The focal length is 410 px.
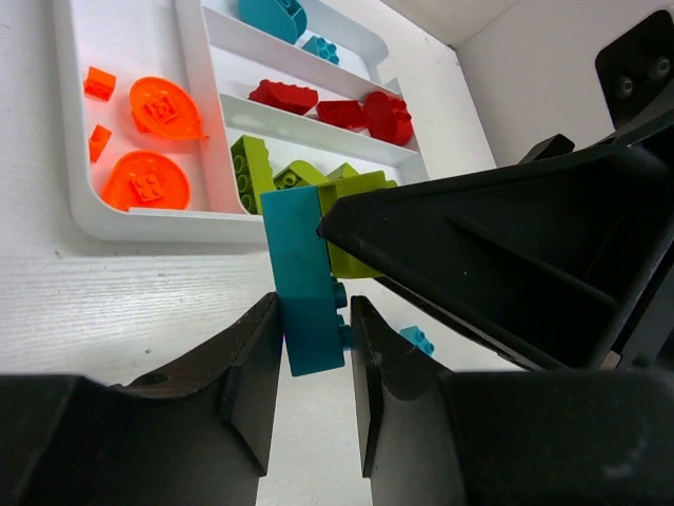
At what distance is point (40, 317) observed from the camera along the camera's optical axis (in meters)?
0.211

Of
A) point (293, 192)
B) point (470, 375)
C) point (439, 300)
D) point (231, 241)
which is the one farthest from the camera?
point (231, 241)

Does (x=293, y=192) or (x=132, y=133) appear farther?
(x=132, y=133)

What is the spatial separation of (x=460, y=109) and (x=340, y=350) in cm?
67.7

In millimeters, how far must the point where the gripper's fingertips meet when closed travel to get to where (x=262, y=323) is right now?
42

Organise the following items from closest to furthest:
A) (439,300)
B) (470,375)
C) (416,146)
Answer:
(470,375)
(439,300)
(416,146)

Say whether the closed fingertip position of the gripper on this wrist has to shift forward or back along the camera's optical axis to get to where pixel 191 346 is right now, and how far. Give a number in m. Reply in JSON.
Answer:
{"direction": "forward", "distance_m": 0.111}

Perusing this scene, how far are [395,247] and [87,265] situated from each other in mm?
199

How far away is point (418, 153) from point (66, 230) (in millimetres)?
362

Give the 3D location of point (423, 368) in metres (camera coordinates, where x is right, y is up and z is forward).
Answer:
(0.017, -0.021, 0.081)

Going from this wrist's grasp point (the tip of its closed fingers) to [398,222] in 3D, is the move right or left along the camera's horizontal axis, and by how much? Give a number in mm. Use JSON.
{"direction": "right", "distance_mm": 23}

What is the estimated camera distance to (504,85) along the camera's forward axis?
0.769 metres

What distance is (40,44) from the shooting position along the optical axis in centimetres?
25.7

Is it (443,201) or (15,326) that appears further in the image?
(15,326)

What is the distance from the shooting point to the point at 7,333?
201 millimetres

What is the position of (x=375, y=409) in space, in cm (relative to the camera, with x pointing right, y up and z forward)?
(0.6, -2.3, 6.3)

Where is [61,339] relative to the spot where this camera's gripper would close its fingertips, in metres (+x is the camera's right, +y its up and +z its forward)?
(-0.140, -0.026, 0.065)

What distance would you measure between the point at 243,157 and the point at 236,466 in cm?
25.9

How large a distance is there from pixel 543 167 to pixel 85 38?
307 millimetres

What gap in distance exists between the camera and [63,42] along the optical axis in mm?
246

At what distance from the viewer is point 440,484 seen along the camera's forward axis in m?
0.040

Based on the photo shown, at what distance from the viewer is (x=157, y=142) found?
28.7 centimetres

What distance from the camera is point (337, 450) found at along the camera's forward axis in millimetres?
309

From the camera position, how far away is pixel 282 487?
0.887ft

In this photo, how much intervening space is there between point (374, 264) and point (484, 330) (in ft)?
0.115

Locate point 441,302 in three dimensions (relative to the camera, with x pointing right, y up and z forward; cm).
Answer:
(2.8, -1.2, 11.5)
